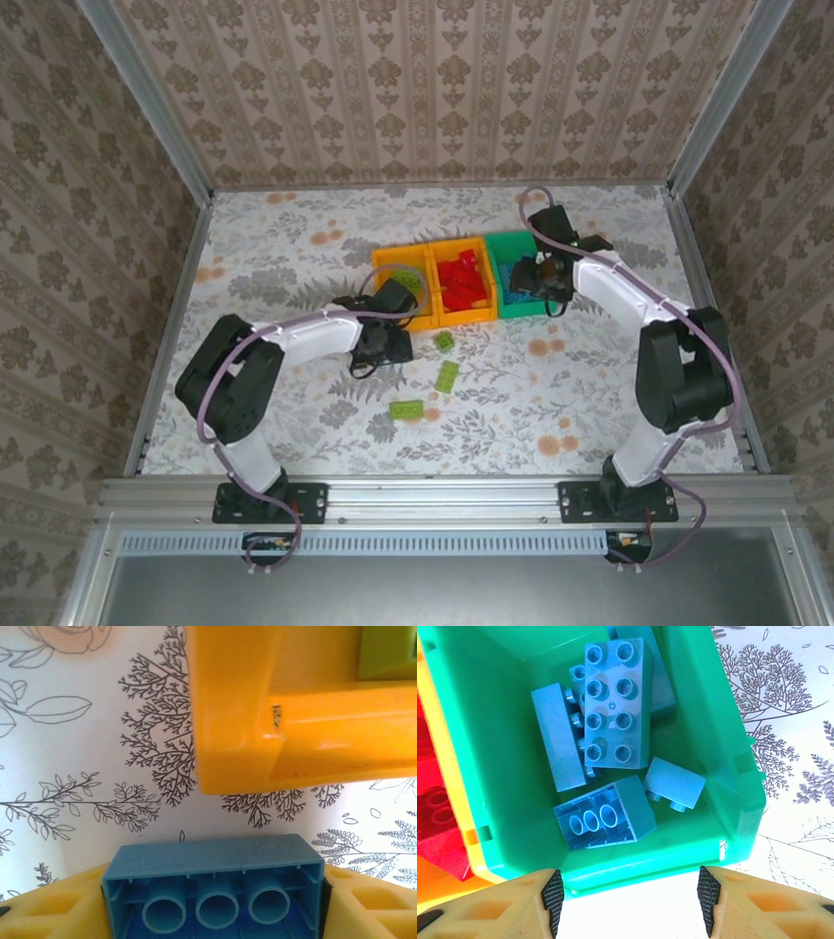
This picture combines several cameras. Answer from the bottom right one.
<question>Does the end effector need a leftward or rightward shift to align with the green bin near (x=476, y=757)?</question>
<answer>left</answer>
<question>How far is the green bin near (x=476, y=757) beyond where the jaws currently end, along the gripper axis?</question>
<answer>around 3.8 centimeters</answer>
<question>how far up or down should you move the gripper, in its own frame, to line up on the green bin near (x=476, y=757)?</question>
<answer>3.4 centimeters up</answer>
